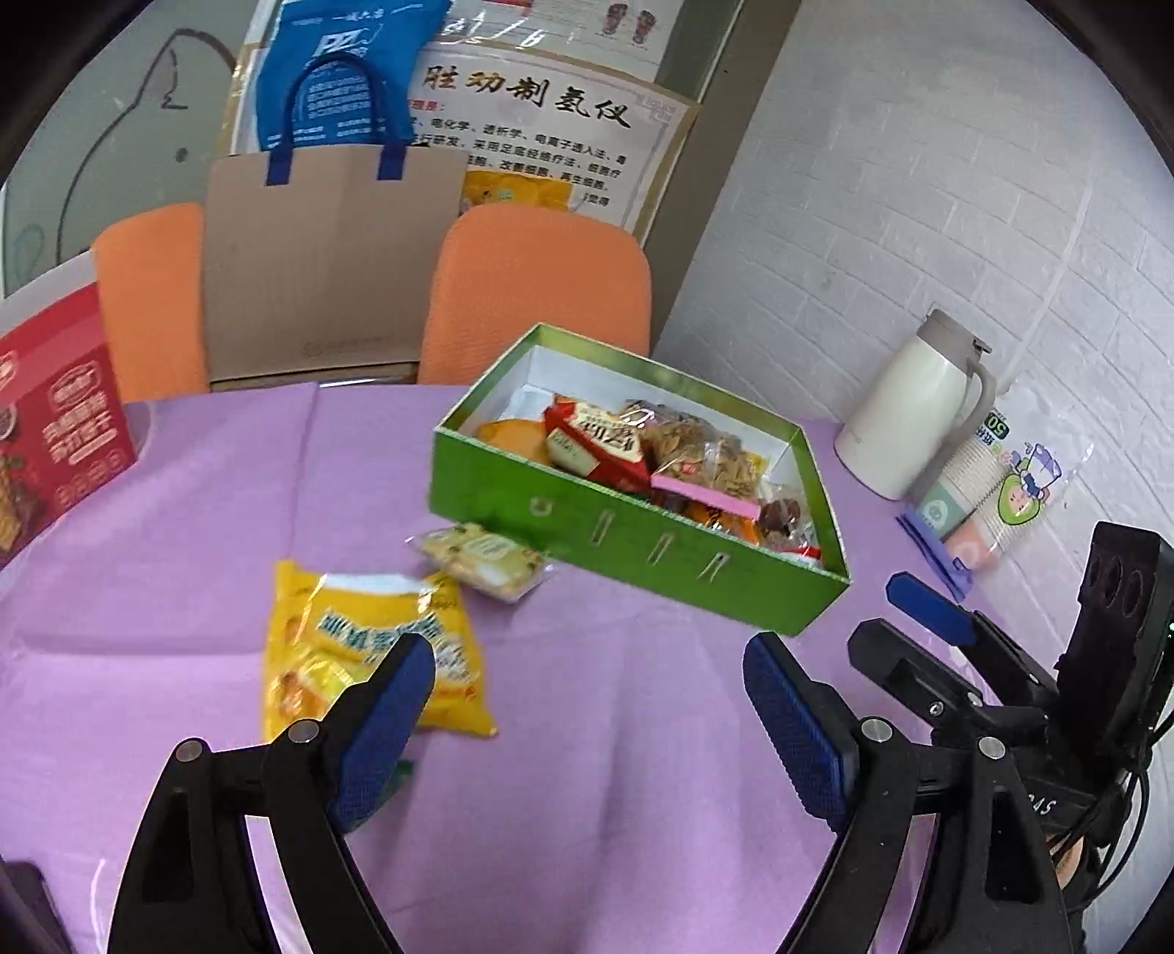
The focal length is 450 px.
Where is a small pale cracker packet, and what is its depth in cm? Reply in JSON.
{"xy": [480, 561], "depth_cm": 23.6}
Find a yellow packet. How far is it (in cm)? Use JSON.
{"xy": [367, 645], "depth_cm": 18.2}
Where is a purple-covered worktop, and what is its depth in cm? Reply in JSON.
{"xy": [558, 769], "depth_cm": 19.9}
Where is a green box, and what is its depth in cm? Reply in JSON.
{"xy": [630, 564], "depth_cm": 28.4}
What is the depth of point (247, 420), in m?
0.293
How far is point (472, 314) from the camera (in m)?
0.583
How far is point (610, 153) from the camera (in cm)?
73.2
